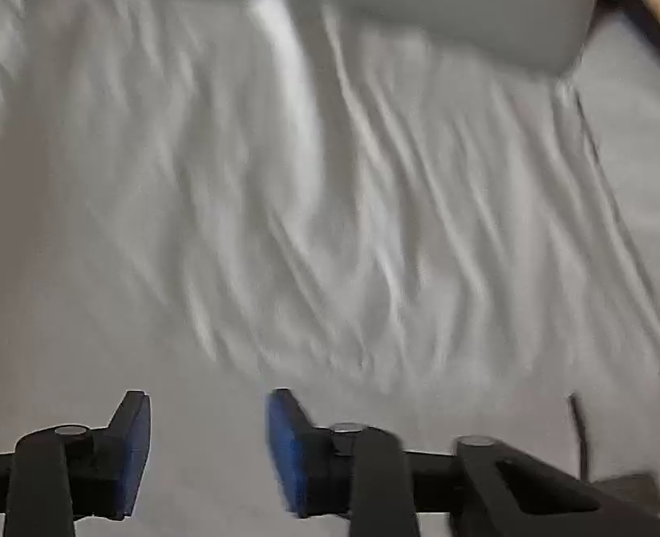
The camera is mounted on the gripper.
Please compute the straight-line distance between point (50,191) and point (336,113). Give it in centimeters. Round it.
15 cm
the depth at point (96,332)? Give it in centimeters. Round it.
17 cm
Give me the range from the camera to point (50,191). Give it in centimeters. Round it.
20 cm
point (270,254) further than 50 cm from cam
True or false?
false
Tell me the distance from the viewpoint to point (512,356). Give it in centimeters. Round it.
23 cm
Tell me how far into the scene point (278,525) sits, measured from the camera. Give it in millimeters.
155 mm
